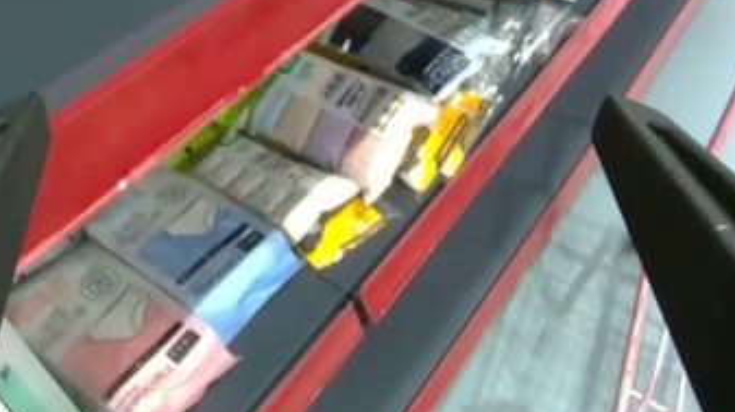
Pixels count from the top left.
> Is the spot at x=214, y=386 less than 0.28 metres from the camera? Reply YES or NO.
NO
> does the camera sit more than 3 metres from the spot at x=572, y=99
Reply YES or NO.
NO
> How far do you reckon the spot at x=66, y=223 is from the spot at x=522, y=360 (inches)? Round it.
Roughly 45 inches
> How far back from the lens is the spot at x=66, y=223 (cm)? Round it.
Roughly 25 centimetres
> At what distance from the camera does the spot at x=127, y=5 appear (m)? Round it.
Roughly 0.28 metres
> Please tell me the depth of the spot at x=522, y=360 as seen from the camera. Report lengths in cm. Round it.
Roughly 130 centimetres
